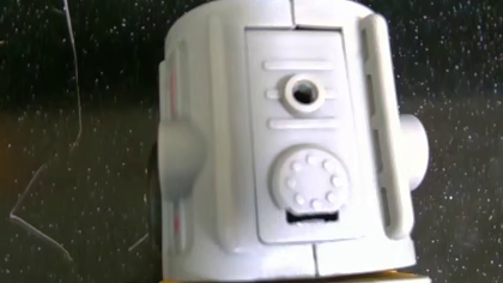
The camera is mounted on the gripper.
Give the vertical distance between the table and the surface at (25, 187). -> around 0.0 centimeters
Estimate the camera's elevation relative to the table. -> around 12.7 centimeters
